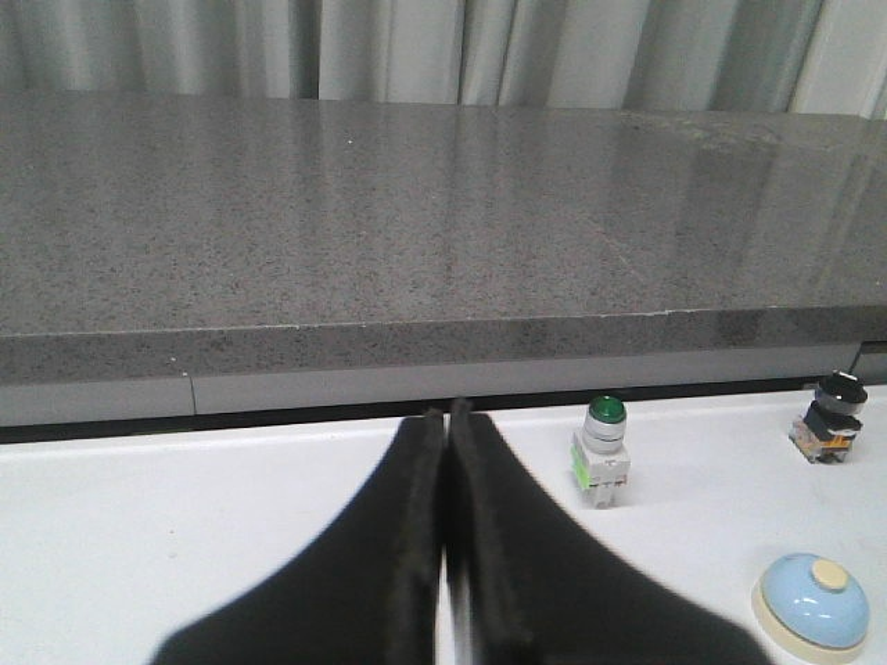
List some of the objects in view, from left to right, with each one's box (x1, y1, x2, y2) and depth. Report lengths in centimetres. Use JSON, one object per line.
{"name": "small bottle with green cap", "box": [571, 395, 631, 508], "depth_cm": 46.7}
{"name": "light blue round object", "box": [761, 553, 869, 648], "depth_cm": 39.1}

